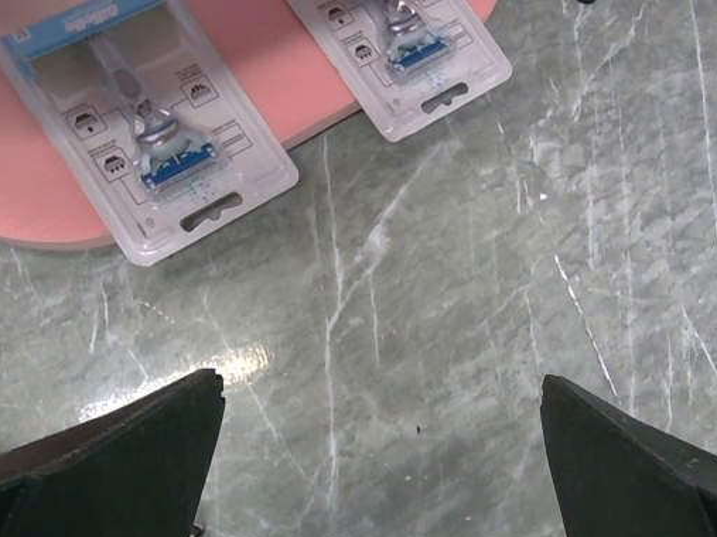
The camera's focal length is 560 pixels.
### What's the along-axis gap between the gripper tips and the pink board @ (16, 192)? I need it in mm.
roughly 150 mm

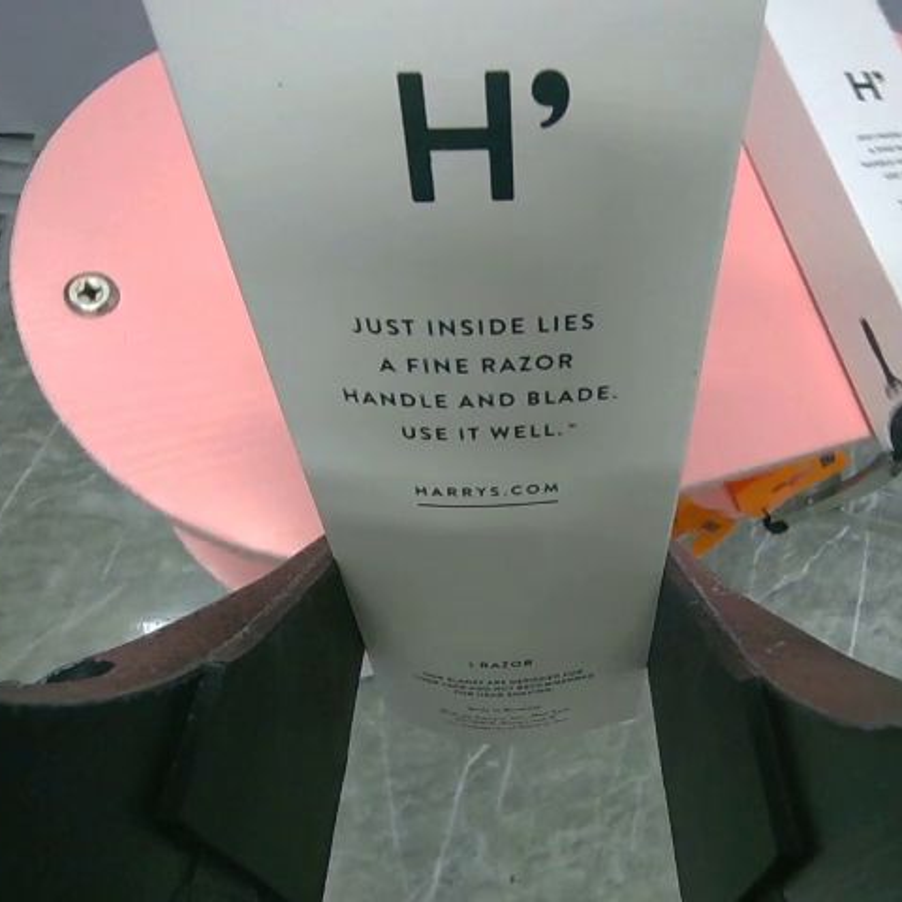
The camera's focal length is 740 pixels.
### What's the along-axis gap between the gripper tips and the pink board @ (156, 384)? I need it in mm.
roughly 51 mm

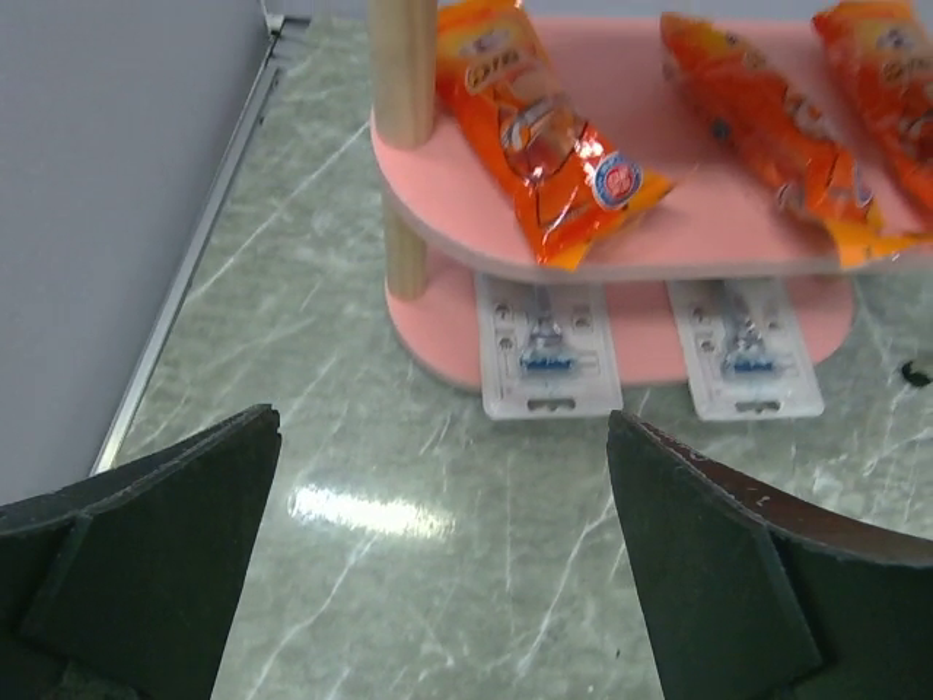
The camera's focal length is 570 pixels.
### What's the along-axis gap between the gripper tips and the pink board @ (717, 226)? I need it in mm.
roughly 153 mm

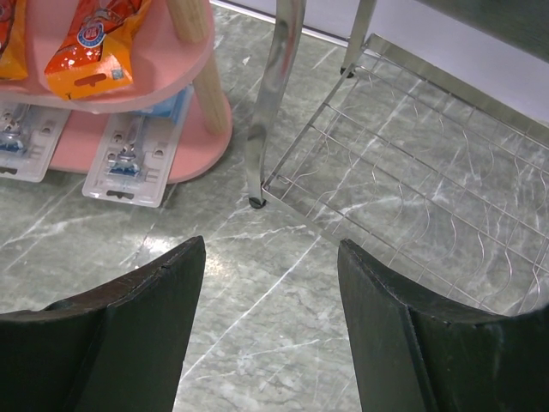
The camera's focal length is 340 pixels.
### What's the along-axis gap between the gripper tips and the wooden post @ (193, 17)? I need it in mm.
roughly 225 mm

